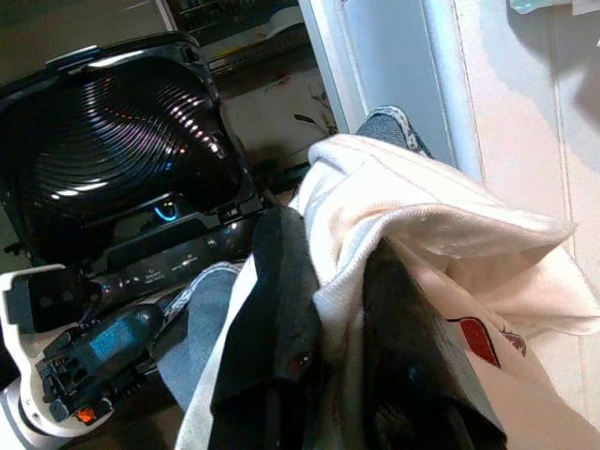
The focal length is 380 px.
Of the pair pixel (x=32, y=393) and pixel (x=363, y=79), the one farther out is pixel (x=363, y=79).
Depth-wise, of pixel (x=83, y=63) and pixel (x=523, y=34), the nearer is pixel (x=523, y=34).
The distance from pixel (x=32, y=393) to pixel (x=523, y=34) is 13.8 inches.
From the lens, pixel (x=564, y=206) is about 9.6 inches away.
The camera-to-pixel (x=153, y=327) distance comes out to 8.4 inches.
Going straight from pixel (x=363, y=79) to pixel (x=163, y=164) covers 19.6 inches.
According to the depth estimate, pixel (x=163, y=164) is 28.2 inches from the camera.
